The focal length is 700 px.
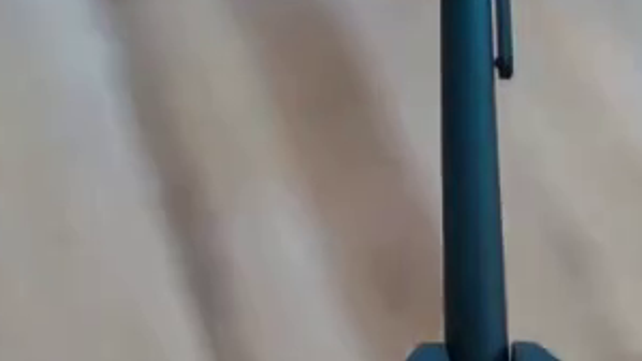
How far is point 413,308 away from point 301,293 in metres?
0.036

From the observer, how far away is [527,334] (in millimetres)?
212

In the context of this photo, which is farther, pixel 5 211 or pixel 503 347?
pixel 5 211

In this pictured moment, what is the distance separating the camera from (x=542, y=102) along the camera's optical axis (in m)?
0.254

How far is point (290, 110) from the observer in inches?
9.97

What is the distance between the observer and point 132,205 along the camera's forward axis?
9.31 inches

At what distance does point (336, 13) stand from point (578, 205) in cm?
11.6

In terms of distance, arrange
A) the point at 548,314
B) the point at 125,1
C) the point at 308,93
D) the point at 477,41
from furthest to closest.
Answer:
the point at 125,1 > the point at 308,93 > the point at 548,314 > the point at 477,41

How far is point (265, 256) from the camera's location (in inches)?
8.93

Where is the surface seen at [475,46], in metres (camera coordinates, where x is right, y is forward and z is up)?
(0.026, 0.115, 0.022)

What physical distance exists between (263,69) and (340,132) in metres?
0.038

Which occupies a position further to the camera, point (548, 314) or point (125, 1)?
point (125, 1)

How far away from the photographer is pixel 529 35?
26.9 centimetres

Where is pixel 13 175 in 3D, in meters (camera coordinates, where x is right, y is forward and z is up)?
(-0.098, 0.242, 0.001)

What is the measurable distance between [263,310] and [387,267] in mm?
42

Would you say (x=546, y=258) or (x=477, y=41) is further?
(x=546, y=258)

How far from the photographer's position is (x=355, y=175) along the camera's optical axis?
0.241m

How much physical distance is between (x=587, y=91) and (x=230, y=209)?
0.138 metres

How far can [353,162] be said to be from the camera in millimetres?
243

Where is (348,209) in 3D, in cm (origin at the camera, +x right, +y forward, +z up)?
(1.0, 23.4, -1.0)

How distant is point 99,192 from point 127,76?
1.81 inches

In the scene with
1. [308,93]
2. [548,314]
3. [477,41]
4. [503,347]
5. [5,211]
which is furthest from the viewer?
[308,93]

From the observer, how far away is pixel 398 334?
213mm
